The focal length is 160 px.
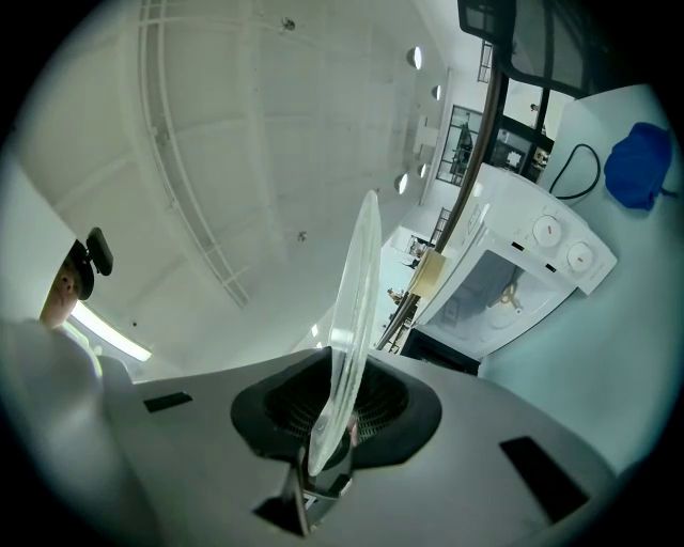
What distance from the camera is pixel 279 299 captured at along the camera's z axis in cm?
308.0

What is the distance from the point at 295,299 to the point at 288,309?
9.48 inches

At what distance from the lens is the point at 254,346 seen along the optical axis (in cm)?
257.6

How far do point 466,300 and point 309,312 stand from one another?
282.2 centimetres

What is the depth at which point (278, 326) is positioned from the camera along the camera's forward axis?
9.292 ft

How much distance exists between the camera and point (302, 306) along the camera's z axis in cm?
307.0

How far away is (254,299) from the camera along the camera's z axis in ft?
9.80

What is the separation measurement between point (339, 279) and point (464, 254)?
3186mm

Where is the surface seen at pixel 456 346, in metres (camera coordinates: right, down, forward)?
(0.332, 0.221, 0.386)

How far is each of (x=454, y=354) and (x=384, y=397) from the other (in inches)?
17.95

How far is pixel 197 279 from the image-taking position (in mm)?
1918

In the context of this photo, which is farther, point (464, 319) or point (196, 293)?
point (196, 293)

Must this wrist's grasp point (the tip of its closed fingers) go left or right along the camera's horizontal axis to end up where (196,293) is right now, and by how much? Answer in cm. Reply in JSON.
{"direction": "left", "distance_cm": 222.7}

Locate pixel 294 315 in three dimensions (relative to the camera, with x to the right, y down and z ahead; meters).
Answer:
(-0.913, 0.862, 2.964)

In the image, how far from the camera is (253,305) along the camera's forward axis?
2932 millimetres

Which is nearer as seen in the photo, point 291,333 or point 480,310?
point 480,310

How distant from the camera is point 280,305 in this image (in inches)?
119.47

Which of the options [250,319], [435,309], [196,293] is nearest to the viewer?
[435,309]

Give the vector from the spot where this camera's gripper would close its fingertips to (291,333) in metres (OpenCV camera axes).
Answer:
(-0.931, 1.112, 2.688)

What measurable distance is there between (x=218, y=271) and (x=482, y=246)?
116.35 inches

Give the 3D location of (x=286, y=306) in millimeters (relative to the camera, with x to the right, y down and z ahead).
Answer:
(-1085, 697, 3044)

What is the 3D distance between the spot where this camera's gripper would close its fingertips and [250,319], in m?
3.32

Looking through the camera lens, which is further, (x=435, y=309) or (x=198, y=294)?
(x=198, y=294)

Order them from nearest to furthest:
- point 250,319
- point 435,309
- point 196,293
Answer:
point 435,309 → point 196,293 → point 250,319

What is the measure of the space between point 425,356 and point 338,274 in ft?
10.32

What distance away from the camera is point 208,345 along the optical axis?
2383 mm
